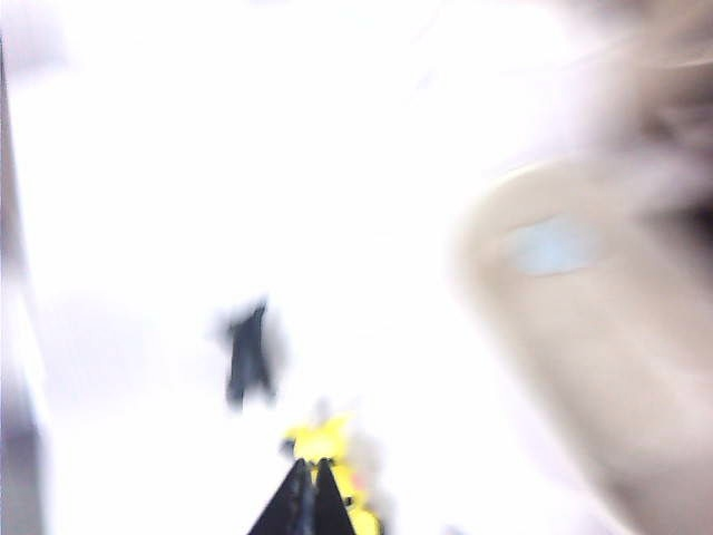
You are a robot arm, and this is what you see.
Comparing how far the point at 497,436 and the point at 135,133 are from the camera, the farther is the point at 135,133.
Between the point at 125,272 and the point at 339,32, the more distant from the lens is the point at 339,32.
The z-distance from the camera to the point at 697,406 is 27.1 centimeters.
From the camera's viewpoint, the closer of the point at 347,293 and the point at 523,64 is the point at 347,293.
Straight-line distance, the point at 135,133 to the point at 125,272: 10.8 centimeters.
Straight-line distance, the point at 347,293 to the point at 697,406: 20.0 centimeters.
